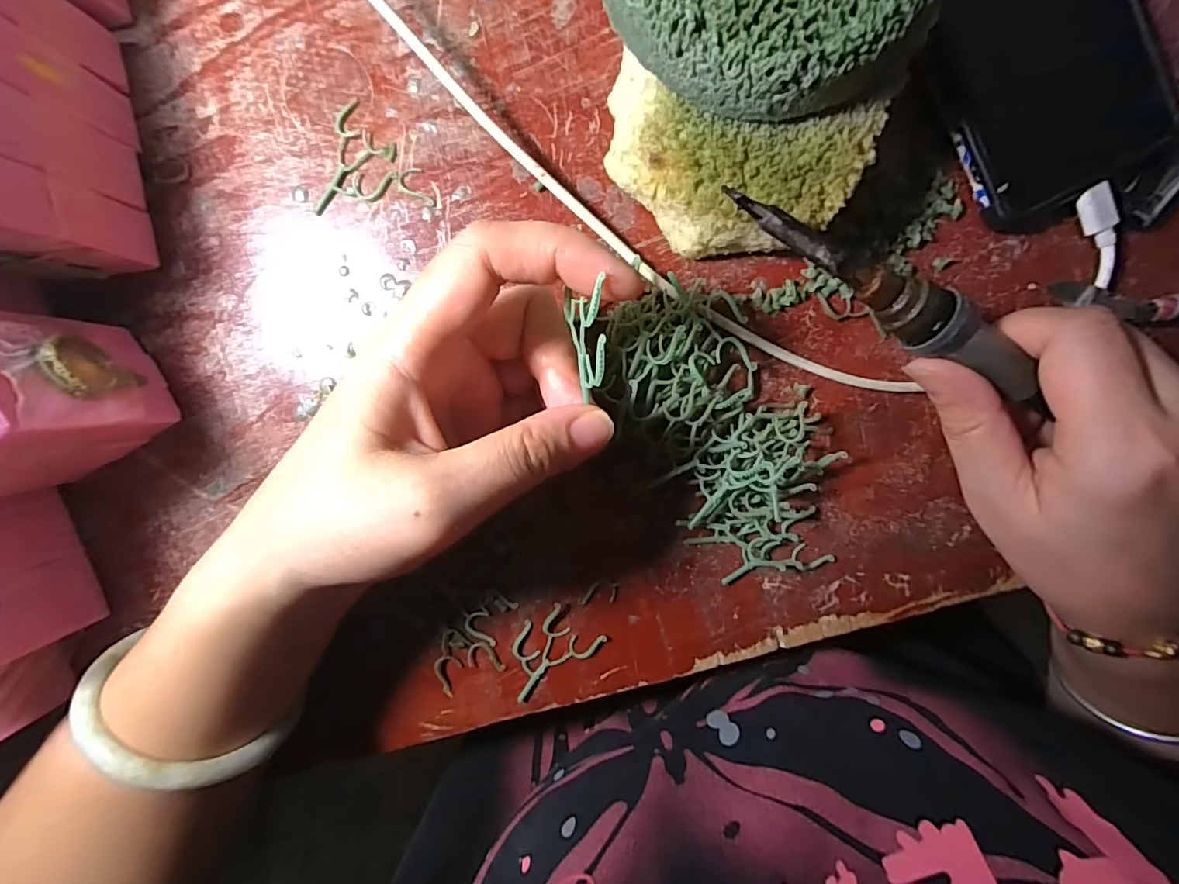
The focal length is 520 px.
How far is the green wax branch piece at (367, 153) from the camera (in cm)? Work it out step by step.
Edges: (315, 206), (437, 205)
Real size ≈ 4.9 cm
Size in the image = √((437 - 315)² + (206 - 205)²) = 122 px
Distance from the camera = focal length · real size / size in the image = 520 · 4.9 / 122 = 20.9 cm
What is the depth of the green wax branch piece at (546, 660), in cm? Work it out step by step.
Edges: (516, 701), (608, 636)
Real size ≈ 5.0 cm
Size in the image = √((608 - 516)² + (701 - 636)²) = 113 px
Distance from the camera = focal length · real size / size in the image = 520 · 5.0 / 113 = 23.0 cm
